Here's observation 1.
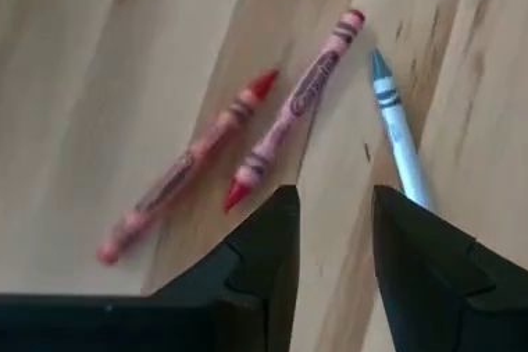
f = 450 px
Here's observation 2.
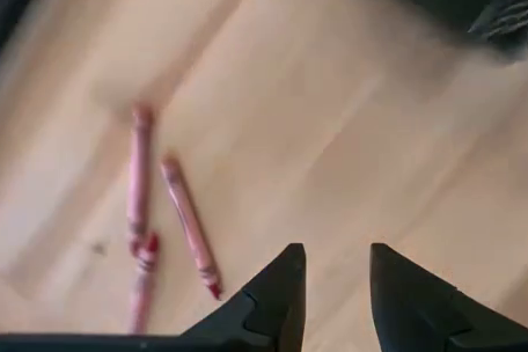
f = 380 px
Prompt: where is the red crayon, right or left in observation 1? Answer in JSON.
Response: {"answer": "left"}

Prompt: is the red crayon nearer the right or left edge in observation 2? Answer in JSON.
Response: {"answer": "left"}

